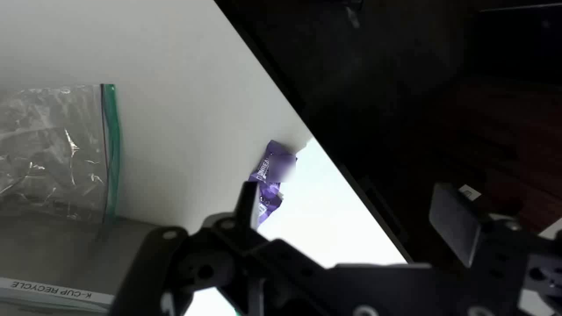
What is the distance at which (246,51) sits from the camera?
0.420 meters

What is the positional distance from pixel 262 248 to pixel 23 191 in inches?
17.10

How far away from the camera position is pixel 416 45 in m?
1.479

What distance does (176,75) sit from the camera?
1.352 feet

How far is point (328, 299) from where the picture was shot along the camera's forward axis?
0.238 feet

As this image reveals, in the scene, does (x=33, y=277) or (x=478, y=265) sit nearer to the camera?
(x=478, y=265)

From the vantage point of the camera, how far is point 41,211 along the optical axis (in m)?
0.401

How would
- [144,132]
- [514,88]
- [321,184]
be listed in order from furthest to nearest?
1. [514,88]
2. [321,184]
3. [144,132]

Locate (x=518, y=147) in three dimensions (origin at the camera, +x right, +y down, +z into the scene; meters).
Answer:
(0.852, -0.042, 1.167)

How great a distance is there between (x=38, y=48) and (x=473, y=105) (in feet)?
5.149

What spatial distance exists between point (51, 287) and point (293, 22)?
49.87 inches

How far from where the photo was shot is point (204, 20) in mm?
398

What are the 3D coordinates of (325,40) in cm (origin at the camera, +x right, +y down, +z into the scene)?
(18.2, -51.3, 138.7)

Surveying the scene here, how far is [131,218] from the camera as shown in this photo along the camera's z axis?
1.511ft

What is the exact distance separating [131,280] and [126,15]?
1.253 feet

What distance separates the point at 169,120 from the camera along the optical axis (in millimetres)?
430

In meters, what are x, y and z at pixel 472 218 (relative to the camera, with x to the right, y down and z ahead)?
(0.074, 0.023, 0.126)

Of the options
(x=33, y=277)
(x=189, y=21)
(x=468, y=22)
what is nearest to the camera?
(x=33, y=277)

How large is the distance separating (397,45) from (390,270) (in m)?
1.550

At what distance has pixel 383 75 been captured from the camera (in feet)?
4.900

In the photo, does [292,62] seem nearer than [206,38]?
No

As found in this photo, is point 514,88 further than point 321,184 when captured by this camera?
Yes

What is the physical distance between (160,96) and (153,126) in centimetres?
4.1
